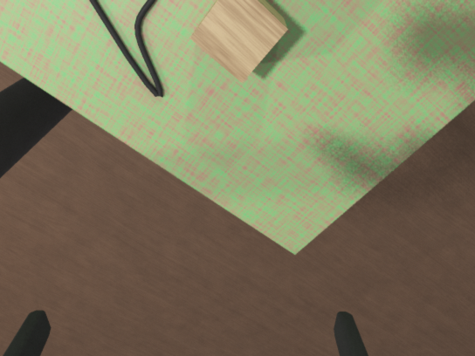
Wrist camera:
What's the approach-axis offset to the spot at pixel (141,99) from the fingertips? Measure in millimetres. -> 304
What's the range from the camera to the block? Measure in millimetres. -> 300
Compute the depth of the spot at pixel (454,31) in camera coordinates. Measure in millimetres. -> 337
